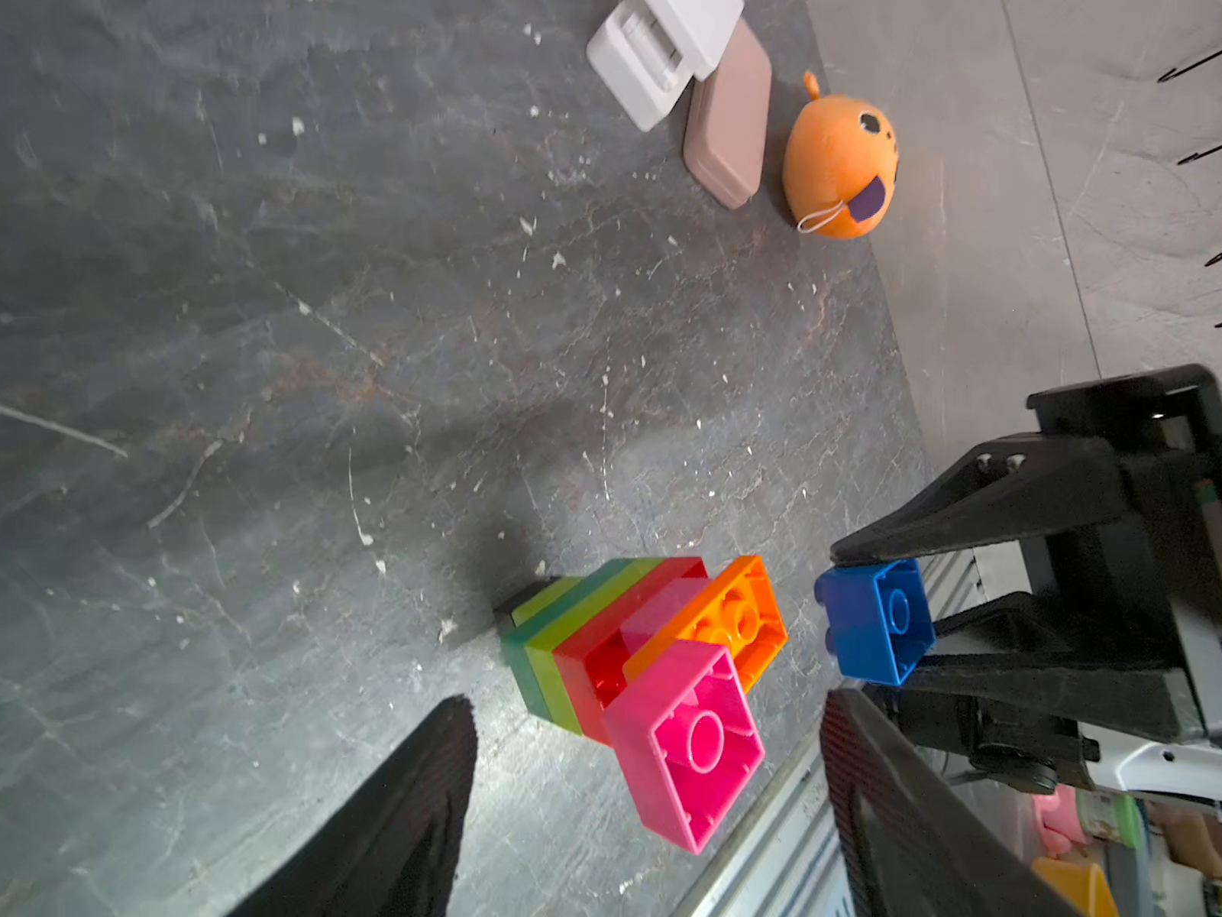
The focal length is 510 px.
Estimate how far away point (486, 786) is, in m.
0.23
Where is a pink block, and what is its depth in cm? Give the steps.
Location: (680, 724)
Edge pixels: (622, 770), (753, 723)
Span in pixels = sqrt((753 - 622)^2 + (770 - 723)^2) = 139 px
Physical span ≈ 3.6 cm
Depth = focal length * physical span / span in pixels = 510 * 3.6 / 139 = 13.2 cm
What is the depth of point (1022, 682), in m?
0.15
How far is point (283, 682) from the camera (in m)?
0.19
